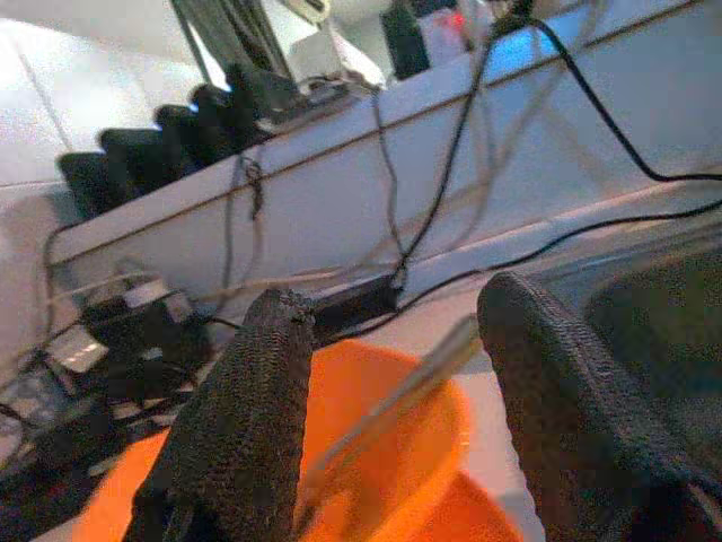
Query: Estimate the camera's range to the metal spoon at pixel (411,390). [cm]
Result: 22 cm.
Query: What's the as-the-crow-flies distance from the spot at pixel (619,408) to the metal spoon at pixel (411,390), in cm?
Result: 16 cm.
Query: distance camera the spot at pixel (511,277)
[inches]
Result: 4 in.
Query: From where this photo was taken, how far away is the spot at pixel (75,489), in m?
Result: 0.36 m.
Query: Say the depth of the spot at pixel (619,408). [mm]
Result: 60 mm.
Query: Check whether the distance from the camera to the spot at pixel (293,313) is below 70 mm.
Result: No.
